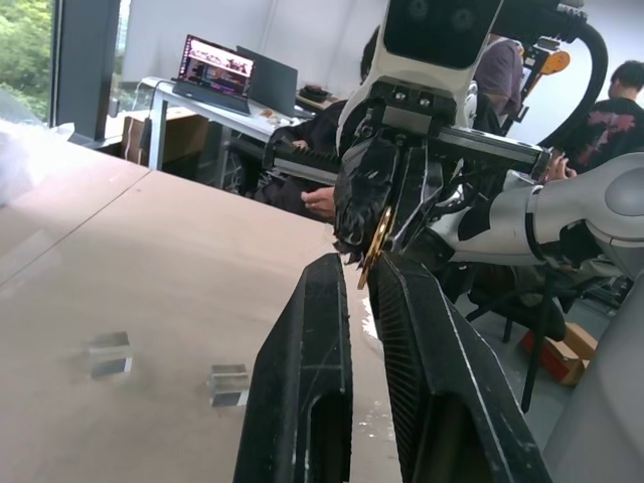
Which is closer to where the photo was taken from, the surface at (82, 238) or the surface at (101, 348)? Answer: surface at (101, 348)
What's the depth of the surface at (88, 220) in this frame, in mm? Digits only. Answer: 508
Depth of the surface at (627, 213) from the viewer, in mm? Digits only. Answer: 263
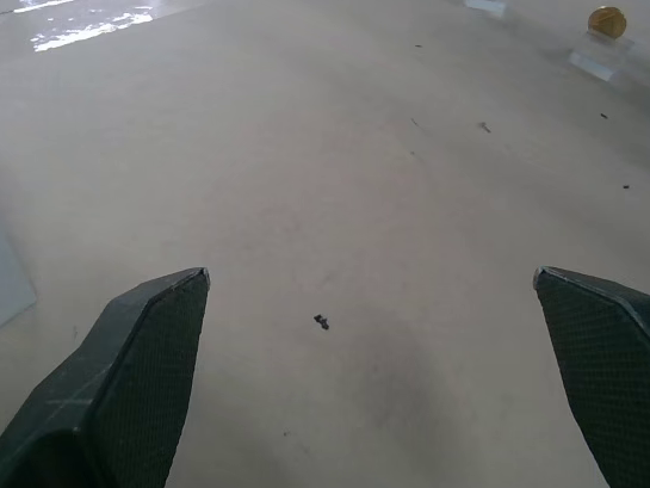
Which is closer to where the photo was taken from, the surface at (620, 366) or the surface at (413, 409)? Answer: surface at (620, 366)
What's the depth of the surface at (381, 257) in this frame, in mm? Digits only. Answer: 177
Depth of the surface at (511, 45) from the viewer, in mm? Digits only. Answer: 327
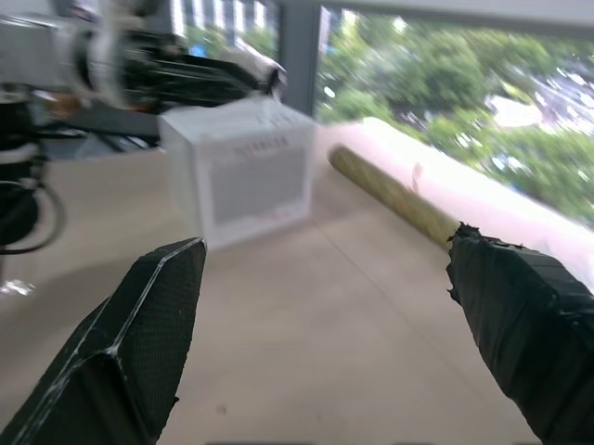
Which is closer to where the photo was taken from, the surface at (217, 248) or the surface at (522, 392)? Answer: surface at (522, 392)
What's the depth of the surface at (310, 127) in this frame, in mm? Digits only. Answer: 435
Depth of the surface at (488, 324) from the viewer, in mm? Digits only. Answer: 80
